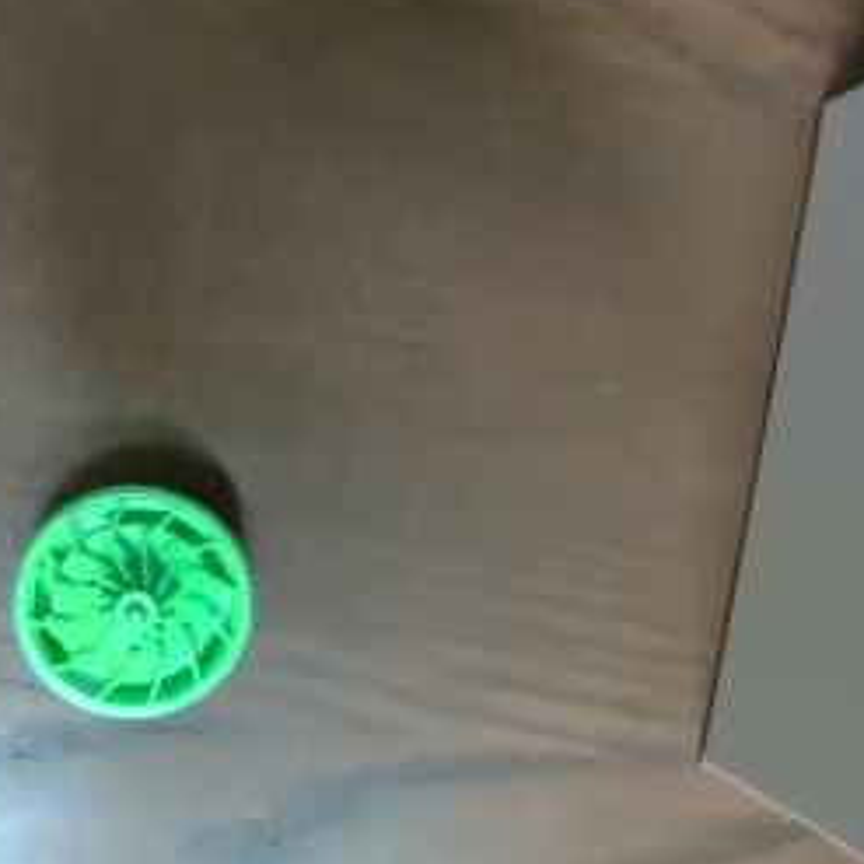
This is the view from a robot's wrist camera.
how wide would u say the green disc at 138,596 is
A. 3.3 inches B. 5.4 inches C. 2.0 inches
C
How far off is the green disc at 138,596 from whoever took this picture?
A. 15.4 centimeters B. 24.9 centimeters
B
